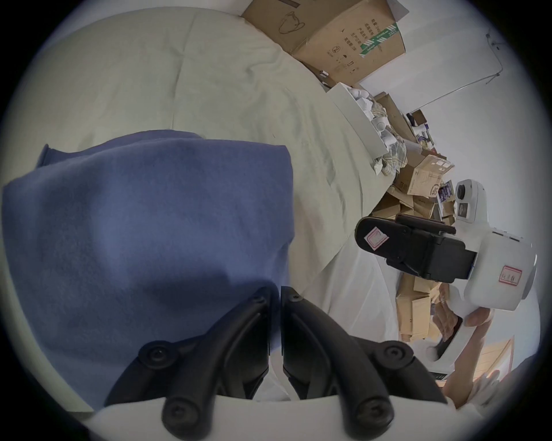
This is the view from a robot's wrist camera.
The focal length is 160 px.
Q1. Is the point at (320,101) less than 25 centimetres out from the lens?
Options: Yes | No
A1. No

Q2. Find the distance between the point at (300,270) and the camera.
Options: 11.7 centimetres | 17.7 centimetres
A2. 17.7 centimetres

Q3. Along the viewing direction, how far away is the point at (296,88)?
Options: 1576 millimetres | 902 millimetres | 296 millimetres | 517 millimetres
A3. 296 millimetres

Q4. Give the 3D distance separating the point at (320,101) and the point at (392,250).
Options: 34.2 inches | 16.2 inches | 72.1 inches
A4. 16.2 inches

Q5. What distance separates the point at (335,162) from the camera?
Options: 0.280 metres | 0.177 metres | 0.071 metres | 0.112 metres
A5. 0.280 metres

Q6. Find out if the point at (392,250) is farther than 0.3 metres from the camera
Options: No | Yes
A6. No

